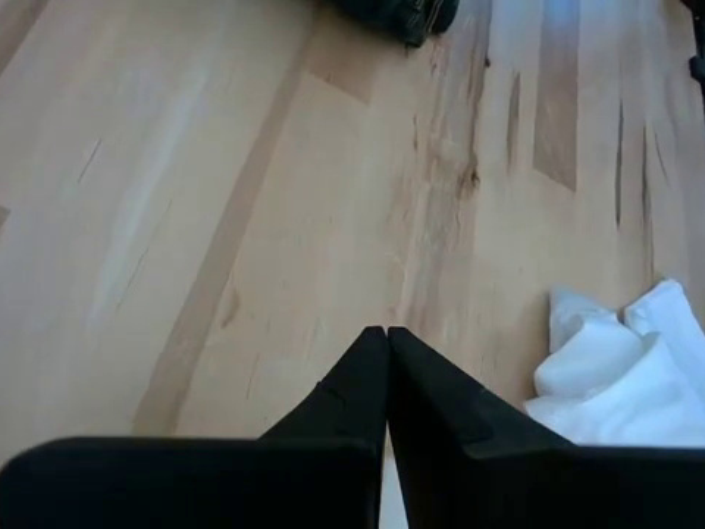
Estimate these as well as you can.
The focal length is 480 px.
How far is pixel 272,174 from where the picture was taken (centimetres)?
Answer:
Somewhere near 24.0 cm.
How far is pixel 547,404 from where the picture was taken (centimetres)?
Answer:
Somewhere near 24.1 cm.
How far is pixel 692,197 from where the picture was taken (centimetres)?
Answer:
Somewhere near 43.3 cm.
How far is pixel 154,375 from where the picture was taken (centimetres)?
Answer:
Somewhere near 18.7 cm.
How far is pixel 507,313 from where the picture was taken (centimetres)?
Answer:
Somewhere near 28.7 cm.
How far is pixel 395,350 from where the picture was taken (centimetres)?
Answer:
Somewhere near 9.0 cm.
